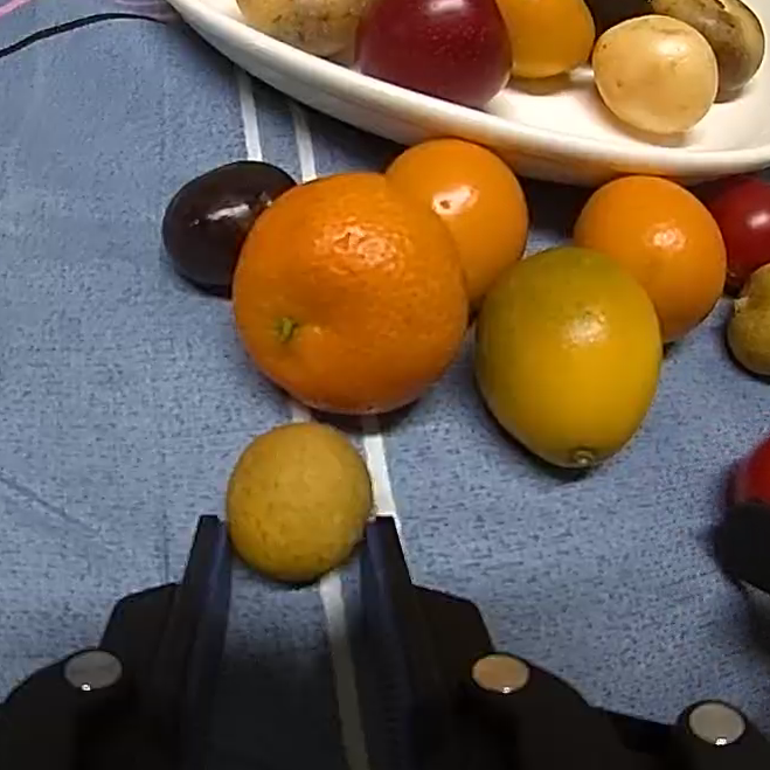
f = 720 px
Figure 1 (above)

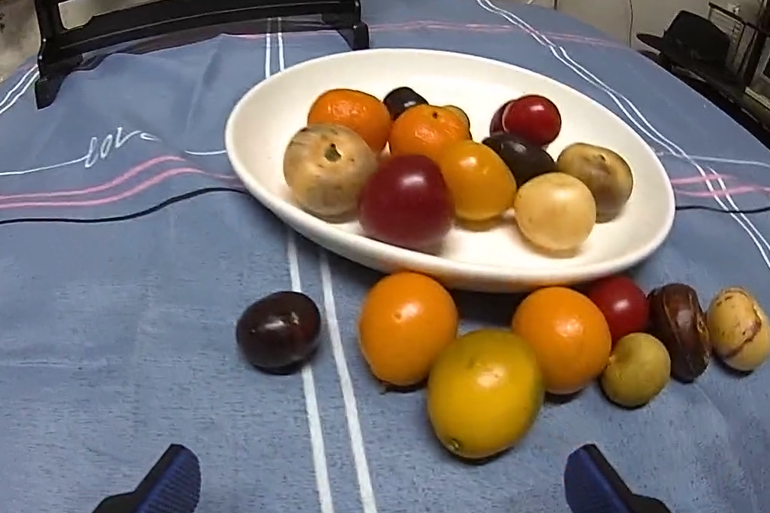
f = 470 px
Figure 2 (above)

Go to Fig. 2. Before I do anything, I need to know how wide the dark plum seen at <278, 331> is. About 3.0 centimeters across.
